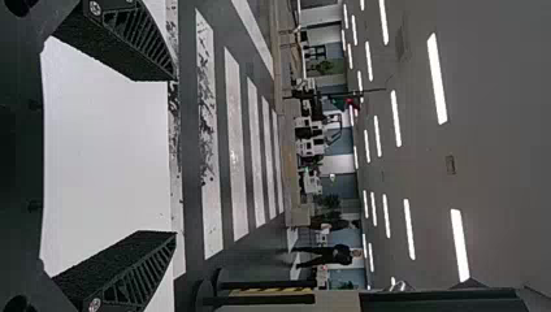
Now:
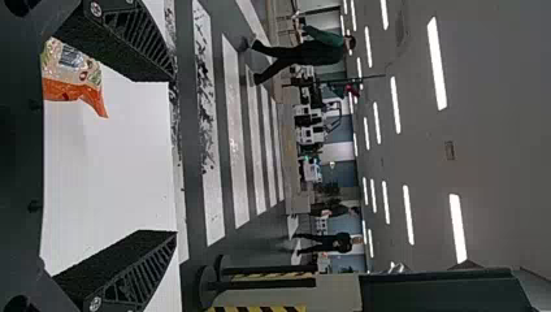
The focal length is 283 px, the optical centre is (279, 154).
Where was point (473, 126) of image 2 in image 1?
[474, 141]
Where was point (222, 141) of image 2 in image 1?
[223, 152]
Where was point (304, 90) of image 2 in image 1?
[305, 102]
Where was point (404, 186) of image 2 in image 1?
[405, 200]
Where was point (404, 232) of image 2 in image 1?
[405, 246]
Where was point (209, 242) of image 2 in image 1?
[207, 255]
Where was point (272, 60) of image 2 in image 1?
[273, 72]
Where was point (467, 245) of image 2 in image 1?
[469, 262]
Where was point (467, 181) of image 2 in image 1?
[468, 196]
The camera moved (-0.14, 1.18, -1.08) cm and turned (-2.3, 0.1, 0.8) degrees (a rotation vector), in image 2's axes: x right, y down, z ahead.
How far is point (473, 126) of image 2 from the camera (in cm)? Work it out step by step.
Same point in image 1: (474, 141)
Lens distortion: small
With the camera's turn undone = (474, 141) rotated by (2.3, -0.1, -0.8) degrees = (474, 127)
Parallax in x = 474 - 473 = 1 px, too small to triangulate
Depth by eye ~ 313.0 cm
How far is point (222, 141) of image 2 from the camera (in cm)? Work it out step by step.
Same point in image 1: (223, 152)
Lens distortion: small
With the camera's turn undone = (223, 152) rotated by (2.3, -0.1, -0.8) degrees = (222, 141)
Parallax in x = 222 - 222 = 0 px, too small to triangulate
Depth by eye ~ 299.0 cm
